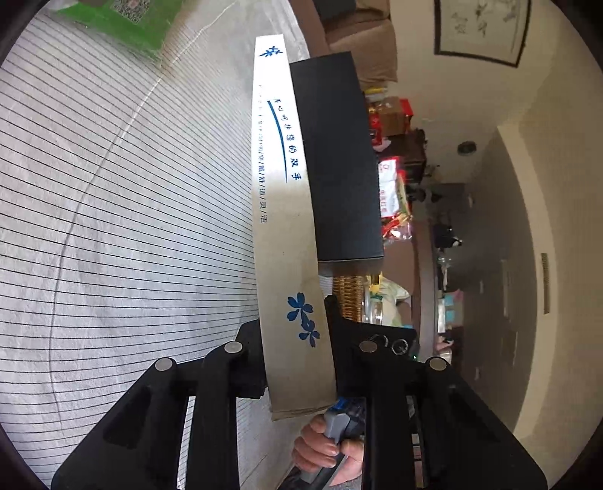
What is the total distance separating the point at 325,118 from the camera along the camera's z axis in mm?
264

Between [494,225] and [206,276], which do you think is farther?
[494,225]

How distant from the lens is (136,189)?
0.107 meters

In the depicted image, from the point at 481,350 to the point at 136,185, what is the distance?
4.474 meters

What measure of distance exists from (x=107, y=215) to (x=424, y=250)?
2.294m

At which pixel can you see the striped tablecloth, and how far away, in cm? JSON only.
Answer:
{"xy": [112, 226], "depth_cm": 9.3}

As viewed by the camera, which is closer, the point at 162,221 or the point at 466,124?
the point at 162,221

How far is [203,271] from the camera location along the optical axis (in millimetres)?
164

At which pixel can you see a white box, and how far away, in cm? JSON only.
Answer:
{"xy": [282, 211], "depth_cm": 9.2}

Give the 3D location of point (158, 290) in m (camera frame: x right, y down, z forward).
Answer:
(-0.086, 0.029, 0.121)

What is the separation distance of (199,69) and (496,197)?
3.659 meters

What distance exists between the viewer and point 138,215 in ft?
0.359

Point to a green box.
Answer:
[121,22]

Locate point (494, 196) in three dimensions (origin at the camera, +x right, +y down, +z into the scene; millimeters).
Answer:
(2793, -673, 2425)

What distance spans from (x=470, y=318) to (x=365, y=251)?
4.598m

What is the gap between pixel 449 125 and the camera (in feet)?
6.875

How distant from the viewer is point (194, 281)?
0.153 metres

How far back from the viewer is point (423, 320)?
188.1 cm

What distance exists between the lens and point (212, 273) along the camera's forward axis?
17.4cm

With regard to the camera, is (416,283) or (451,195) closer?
(416,283)

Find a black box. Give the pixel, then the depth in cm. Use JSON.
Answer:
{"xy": [339, 158], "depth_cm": 24.8}
